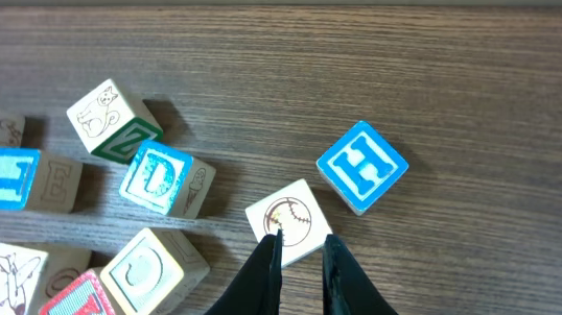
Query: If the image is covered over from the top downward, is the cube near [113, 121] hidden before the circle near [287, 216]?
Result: Yes.
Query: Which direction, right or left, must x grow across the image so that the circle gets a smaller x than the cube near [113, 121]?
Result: Left.
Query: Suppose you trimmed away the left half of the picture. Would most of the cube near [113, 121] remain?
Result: No.
